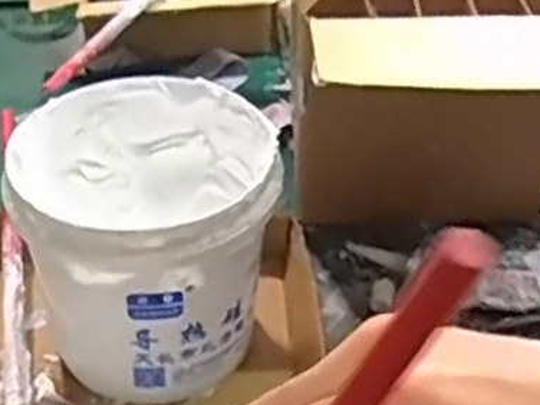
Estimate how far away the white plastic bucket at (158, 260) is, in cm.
44.5
